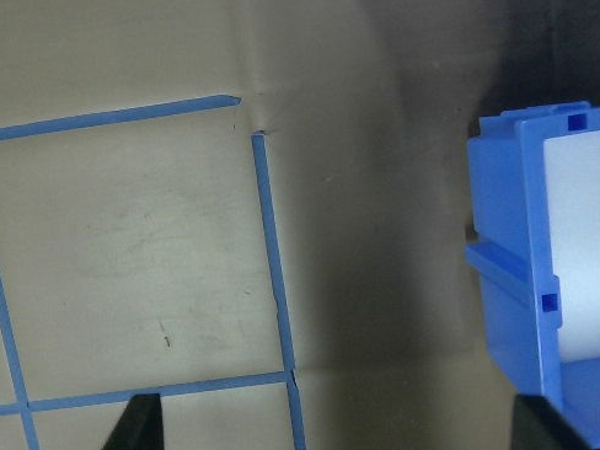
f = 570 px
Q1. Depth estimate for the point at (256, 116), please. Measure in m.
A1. roughly 0.452m

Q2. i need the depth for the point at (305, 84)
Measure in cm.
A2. roughly 44.8cm

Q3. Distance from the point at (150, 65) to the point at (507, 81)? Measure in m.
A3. roughly 0.279m

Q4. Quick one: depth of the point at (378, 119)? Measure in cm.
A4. roughly 45.3cm

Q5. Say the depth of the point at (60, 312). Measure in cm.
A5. roughly 48.1cm

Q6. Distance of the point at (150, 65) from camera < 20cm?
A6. nope

